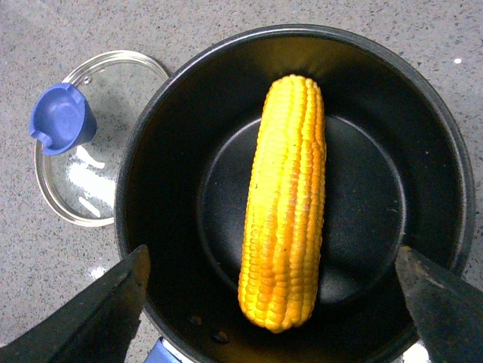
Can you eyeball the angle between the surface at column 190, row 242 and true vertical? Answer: ~12°
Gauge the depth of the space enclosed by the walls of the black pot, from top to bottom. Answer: ~8.1 cm
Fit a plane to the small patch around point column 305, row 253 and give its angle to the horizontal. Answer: ~44°
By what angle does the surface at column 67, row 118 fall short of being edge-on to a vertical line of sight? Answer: ~84°
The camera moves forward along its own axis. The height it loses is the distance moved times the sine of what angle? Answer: ~68°
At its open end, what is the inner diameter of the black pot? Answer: ~16.4 cm
